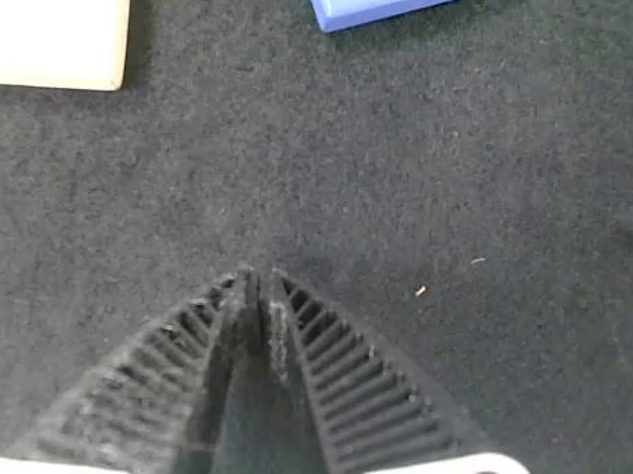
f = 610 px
Operator: What distance is pixel (134, 303) from the camera at?
Robot: Roughly 0.14 m
Operator: Quick one: depth of pixel (474, 388)?
Robot: Roughly 0.15 m
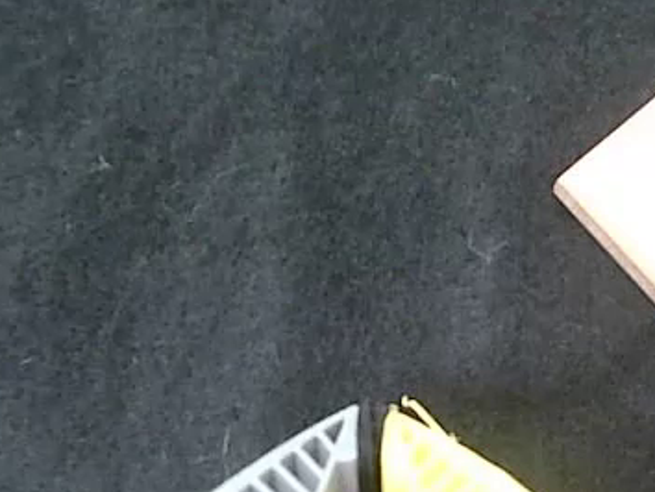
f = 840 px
Operator: What distance is pixel (483, 430) from the camera at?
Robot: Roughly 0.13 m
Operator: Quick one: depth of pixel (432, 134)?
Robot: Roughly 0.14 m
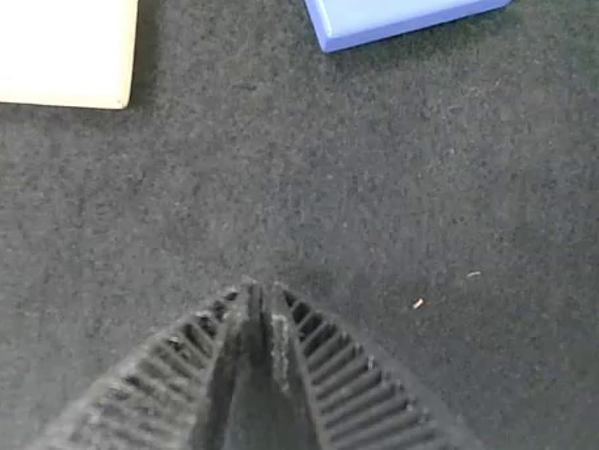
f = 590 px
Operator: What distance is pixel (566, 404) from the camera at?
Robot: Roughly 0.14 m
Operator: Quick one: depth of pixel (313, 273)?
Robot: Roughly 0.14 m
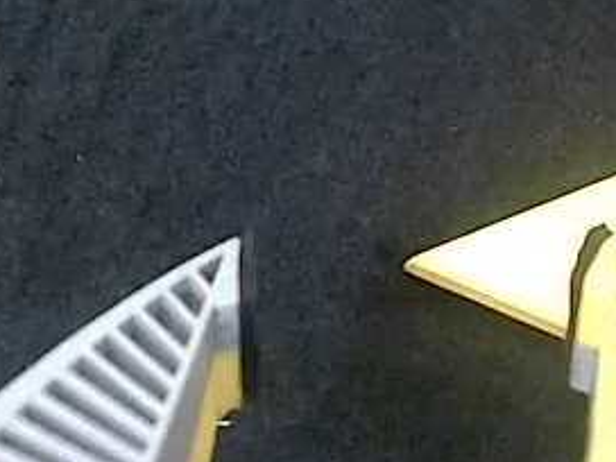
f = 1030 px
Operator: What distance is pixel (329, 238) from the camera at?
Robot: Roughly 0.17 m
Operator: Quick one: depth of pixel (14, 270)?
Robot: Roughly 0.17 m
